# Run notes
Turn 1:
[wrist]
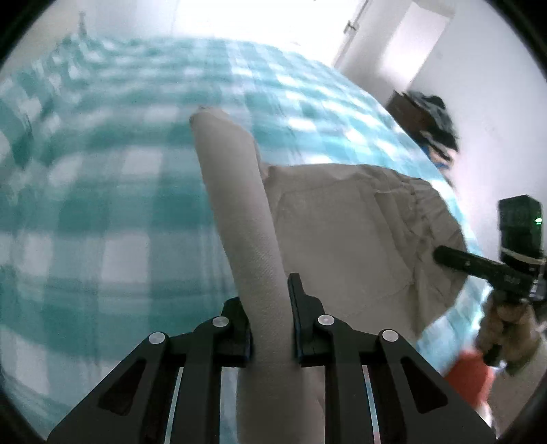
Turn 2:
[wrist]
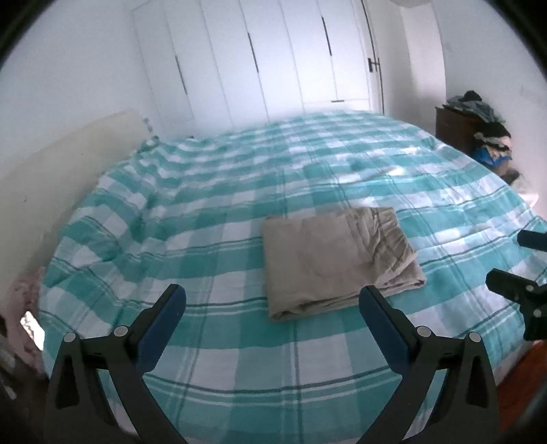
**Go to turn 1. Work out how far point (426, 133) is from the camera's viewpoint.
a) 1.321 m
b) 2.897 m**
a)

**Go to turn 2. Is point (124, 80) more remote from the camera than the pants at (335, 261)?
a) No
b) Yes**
b)

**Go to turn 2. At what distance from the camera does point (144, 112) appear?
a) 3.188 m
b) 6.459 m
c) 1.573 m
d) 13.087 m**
c)

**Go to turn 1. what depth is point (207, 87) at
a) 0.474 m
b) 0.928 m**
a)

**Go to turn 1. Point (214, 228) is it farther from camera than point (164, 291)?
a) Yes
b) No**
a)

